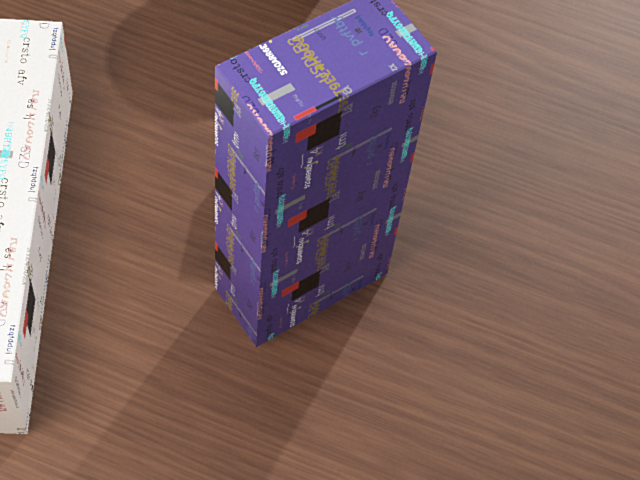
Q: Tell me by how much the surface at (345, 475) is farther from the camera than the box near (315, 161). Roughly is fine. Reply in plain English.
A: Compared with the box near (315, 161), the surface at (345, 475) is farther from the lens by 10 cm.
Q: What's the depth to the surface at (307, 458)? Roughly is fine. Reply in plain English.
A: The surface at (307, 458) is at a depth of 70 cm.
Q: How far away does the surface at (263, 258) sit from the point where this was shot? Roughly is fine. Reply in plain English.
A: From the lens, the surface at (263, 258) is about 64 cm away.
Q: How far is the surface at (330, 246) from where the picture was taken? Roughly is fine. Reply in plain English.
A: Relative to the camera, the surface at (330, 246) sits at a depth of 68 cm.
